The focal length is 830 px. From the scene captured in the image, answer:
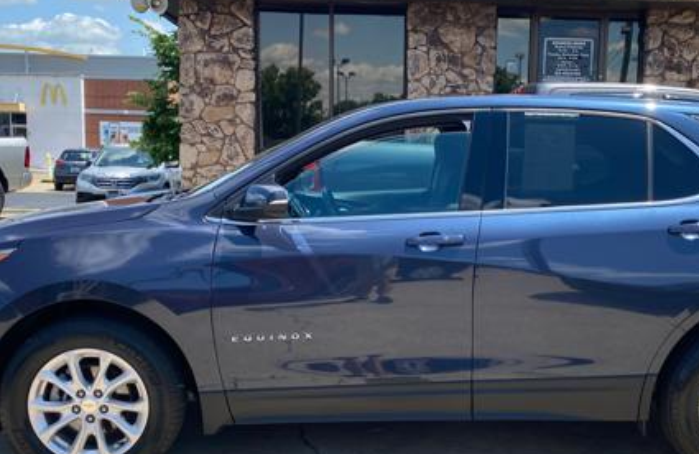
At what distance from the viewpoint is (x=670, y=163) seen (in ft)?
12.6

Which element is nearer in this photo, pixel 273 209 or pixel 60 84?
pixel 273 209

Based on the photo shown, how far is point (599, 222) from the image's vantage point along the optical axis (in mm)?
3730

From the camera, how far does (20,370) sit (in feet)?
12.5

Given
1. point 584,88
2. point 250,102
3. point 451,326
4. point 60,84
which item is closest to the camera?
point 451,326

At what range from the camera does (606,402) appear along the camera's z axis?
378 centimetres

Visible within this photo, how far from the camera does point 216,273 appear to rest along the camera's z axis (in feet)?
12.3

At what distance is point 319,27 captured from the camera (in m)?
10.1

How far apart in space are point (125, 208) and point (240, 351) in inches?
34.2

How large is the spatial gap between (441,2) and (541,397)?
268 inches

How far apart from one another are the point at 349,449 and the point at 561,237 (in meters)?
1.60

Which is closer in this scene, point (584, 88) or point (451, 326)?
point (451, 326)

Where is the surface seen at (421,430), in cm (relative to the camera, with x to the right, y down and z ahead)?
(41, 114, 462)

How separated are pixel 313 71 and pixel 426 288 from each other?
6.89m

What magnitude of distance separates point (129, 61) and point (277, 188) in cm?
5589

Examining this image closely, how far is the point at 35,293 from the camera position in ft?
12.4

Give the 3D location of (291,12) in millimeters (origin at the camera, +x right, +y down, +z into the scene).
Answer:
(-669, -2532, 10058)

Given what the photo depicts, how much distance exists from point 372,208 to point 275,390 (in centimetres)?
95

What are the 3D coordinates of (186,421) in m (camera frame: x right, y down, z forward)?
(-0.93, 1.12, 4.81)

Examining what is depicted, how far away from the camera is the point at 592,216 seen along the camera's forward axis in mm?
3750

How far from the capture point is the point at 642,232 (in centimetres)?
369

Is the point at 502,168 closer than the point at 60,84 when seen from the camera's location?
Yes

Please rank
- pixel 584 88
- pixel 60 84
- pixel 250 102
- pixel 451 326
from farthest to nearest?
pixel 60 84 → pixel 250 102 → pixel 584 88 → pixel 451 326
